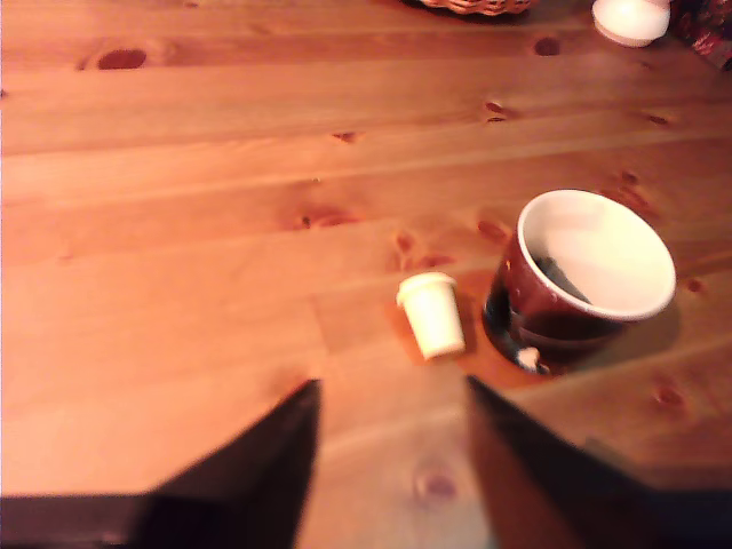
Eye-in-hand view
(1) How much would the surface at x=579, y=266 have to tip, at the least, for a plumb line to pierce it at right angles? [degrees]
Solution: 84 deg
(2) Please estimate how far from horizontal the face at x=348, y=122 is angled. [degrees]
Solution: 0 deg
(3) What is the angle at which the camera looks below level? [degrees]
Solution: 53 deg
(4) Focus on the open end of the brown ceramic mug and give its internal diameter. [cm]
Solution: 7.6 cm
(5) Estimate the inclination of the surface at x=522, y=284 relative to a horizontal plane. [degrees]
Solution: 84 deg
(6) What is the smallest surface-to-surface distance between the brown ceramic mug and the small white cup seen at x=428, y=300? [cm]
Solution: 1.9 cm
